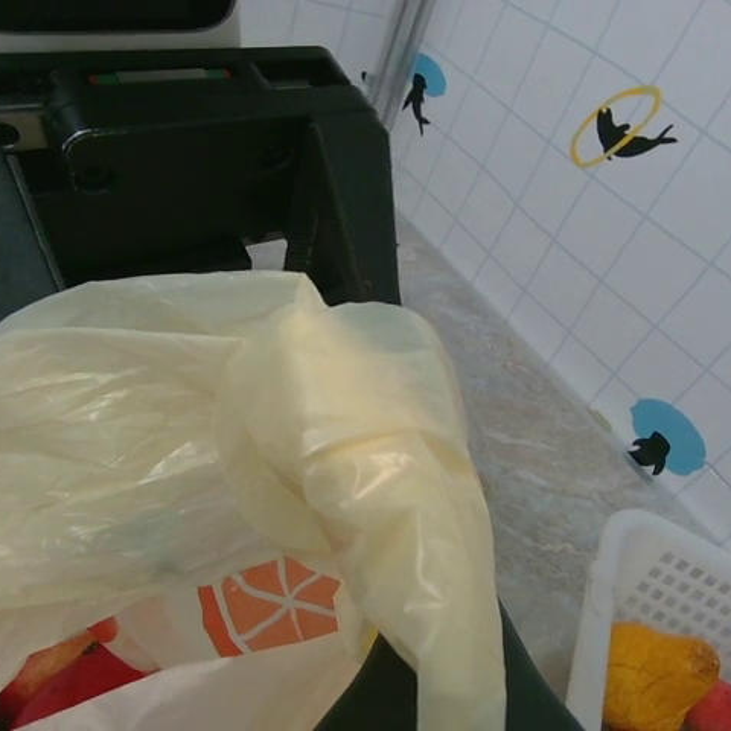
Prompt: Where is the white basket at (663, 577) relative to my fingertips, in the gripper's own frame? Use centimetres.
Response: In the end effector's own frame, reaching the white basket at (663, 577) takes a move of 14.6 cm to the right, 22.3 cm down and 22.1 cm forward.

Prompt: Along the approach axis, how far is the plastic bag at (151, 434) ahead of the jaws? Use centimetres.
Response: About 1.2 cm.

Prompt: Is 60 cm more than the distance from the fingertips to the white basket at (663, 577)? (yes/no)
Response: Yes.

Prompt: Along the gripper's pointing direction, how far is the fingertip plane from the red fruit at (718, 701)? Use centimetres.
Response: Something like 17.1 cm.

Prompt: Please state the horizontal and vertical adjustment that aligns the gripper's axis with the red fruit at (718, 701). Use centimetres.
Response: 17.3 cm to the right and 27.6 cm down, then it's aligned.

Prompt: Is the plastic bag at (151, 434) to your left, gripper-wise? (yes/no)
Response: Yes.

